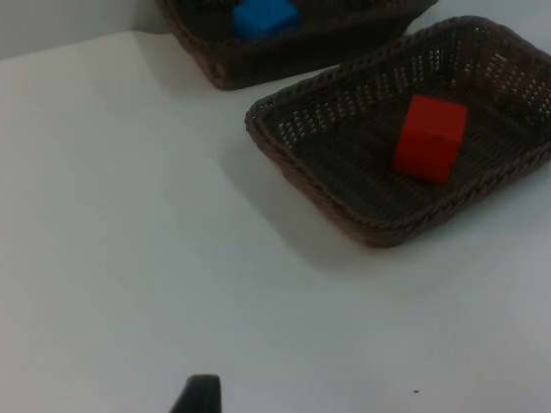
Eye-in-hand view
In the real world, how long is the red cube at [429, 139]? I need it in cm. 6.8
Tell me if the red cube at [429, 139] is wider than 6 centimeters. Return a boolean. False
Camera-wise, the blue cube at [264, 15] or the red cube at [429, 139], which is closer? red cube
